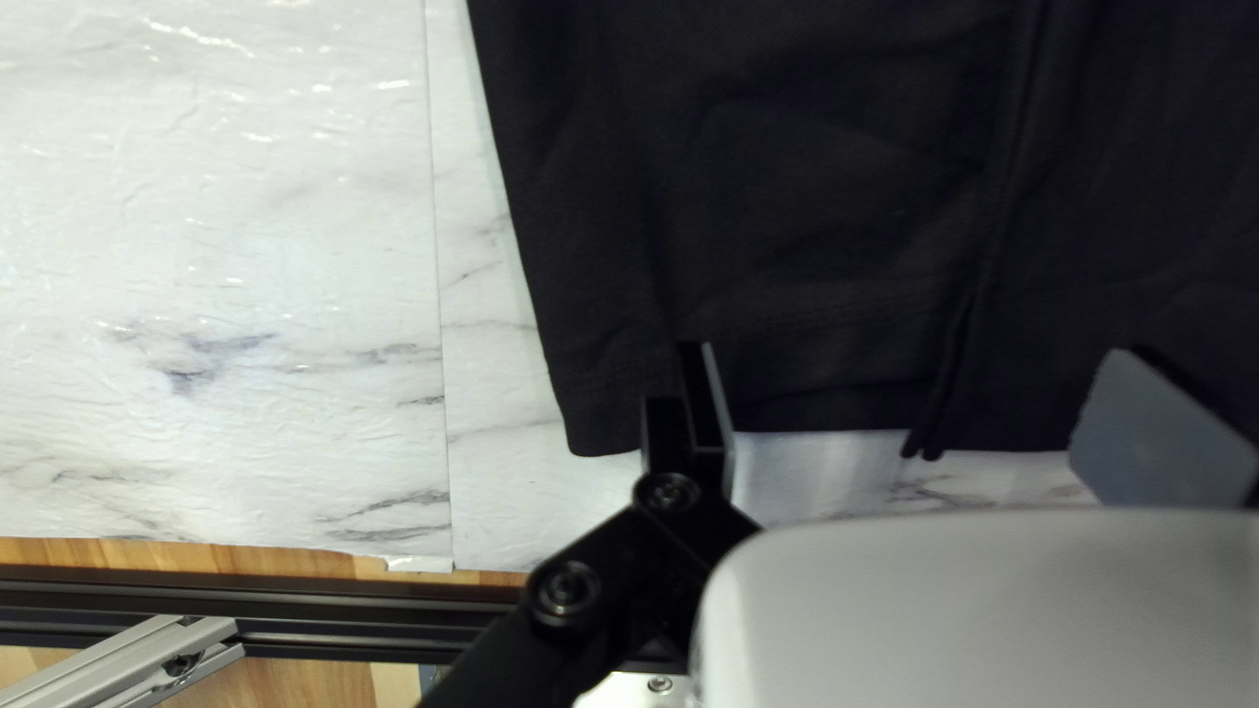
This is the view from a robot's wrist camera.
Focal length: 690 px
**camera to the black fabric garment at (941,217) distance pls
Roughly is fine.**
Around 17 cm

